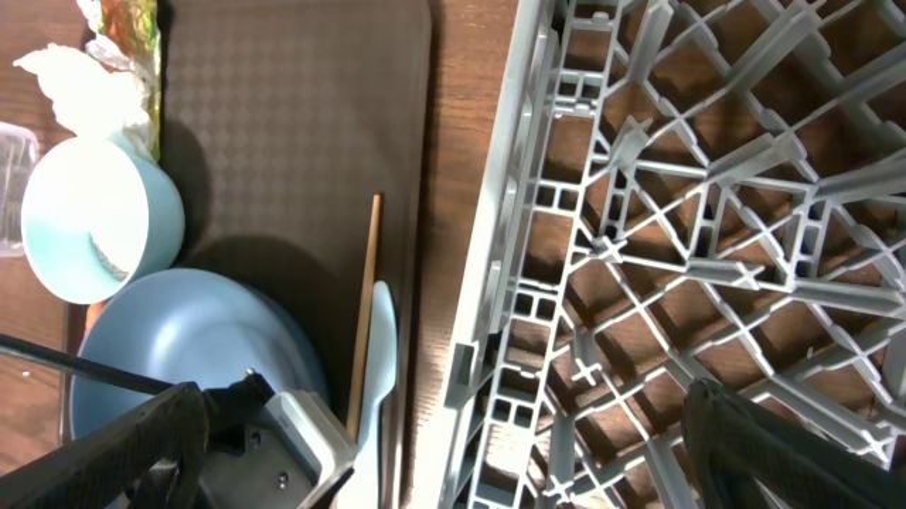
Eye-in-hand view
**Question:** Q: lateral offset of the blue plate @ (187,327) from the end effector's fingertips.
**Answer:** Probably 19.8 cm left.

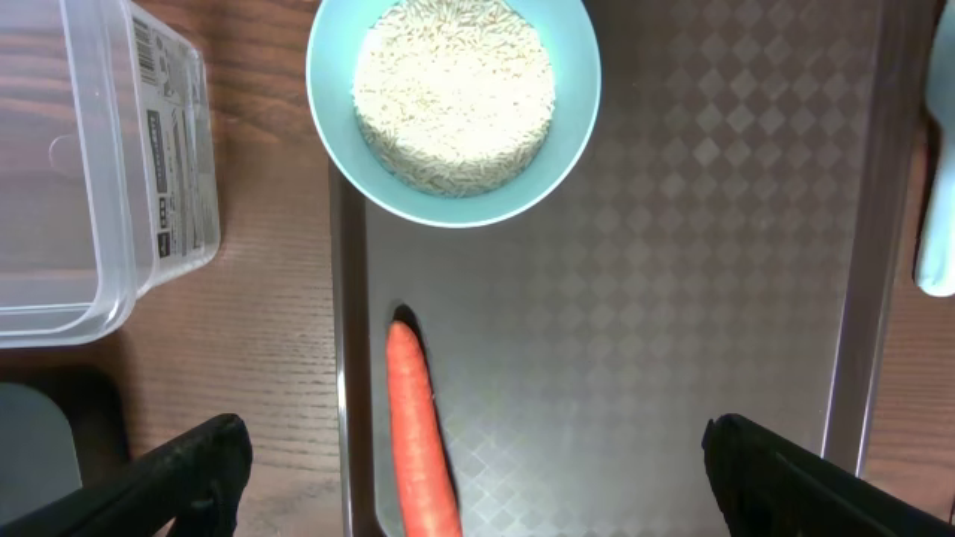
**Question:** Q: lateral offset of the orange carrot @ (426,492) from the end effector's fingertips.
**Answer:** Probably 2.8 cm left.

